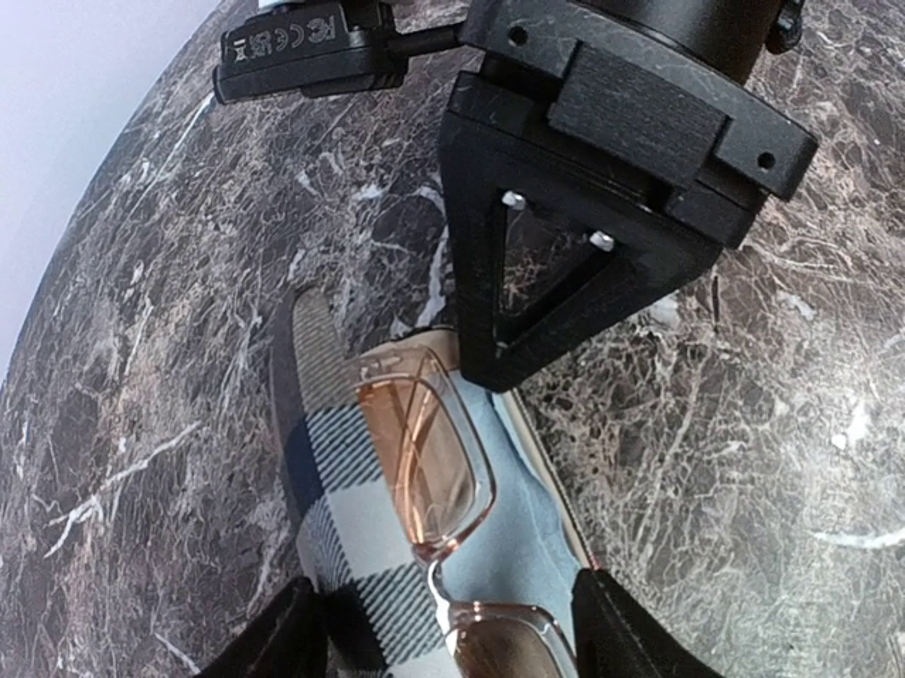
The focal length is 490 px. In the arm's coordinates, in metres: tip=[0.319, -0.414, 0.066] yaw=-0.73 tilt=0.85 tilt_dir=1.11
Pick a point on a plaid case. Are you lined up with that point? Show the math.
Plaid case: at (357, 557)
Where the gripper would land if lowered vertically: (452, 597)
Error right in the image ≈ -0.007 m
Error up in the image ≈ 0.010 m
Image right, in the arm's axes = (cos(yaw), sin(yaw)) = (cos(-0.73), sin(-0.73)) = (0.745, -0.667)
Image up, in the arm's axes = (-sin(yaw), cos(yaw)) = (0.667, 0.745)
Move = error right × image right + error up × image up = -0.007 × (0.745, -0.667) + 0.010 × (0.667, 0.745) = (0.001, 0.012) m
Target = tip + move = (0.319, -0.414) + (0.001, 0.012) = (0.320, -0.402) m
Length of the move = √(0.001² + 0.012²) = 0.012 m
Lined up (within 0.02 m)? 0.012 < 0.02, so yes
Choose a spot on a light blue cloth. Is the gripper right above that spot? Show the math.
Light blue cloth: at (516, 558)
Where the gripper would land if lowered vertically: (452, 597)
Error right in the image ≈ 0.010 m
Error up in the image ≈ 0.006 m
Image right, in the arm's axes = (cos(yaw), sin(yaw)) = (cos(-0.73), sin(-0.73)) = (0.745, -0.667)
Image up, in the arm's axes = (-sin(yaw), cos(yaw)) = (0.667, 0.745)
Move = error right × image right + error up × image up = 0.010 × (0.745, -0.667) + 0.006 × (0.667, 0.745) = (0.011, -0.002) m
Target = tip + move = (0.319, -0.414) + (0.011, -0.002) = (0.330, -0.416) m
Length of the move = √(0.011² + (-0.002)²) = 0.011 m
Lined up (within 0.02 m)? 0.011 < 0.02, so yes
